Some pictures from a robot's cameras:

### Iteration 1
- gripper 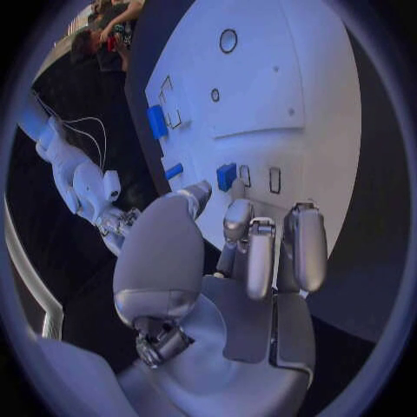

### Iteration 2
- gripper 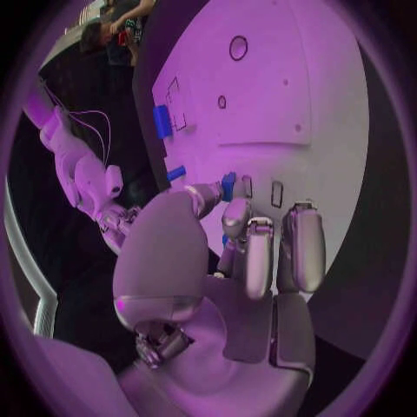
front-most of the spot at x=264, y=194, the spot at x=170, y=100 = spot at x=264, y=194
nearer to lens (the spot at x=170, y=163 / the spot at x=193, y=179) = spot at x=193, y=179
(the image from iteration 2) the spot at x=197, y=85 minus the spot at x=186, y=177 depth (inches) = -4.5
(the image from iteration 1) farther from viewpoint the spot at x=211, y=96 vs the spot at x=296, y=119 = spot at x=211, y=96
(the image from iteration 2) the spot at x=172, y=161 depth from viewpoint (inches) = 10.4
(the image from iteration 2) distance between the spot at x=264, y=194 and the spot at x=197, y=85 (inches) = 5.6
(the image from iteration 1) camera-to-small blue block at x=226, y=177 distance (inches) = 4.9
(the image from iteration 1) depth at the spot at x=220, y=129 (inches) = 5.1
